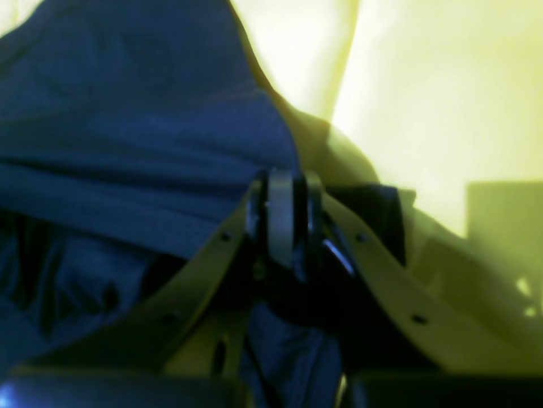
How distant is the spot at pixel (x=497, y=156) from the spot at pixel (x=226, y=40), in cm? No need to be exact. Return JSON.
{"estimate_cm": 17}

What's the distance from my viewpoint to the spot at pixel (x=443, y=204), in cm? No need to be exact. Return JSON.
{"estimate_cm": 17}

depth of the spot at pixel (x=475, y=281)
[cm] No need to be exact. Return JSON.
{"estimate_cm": 16}

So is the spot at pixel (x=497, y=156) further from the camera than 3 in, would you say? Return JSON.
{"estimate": true}

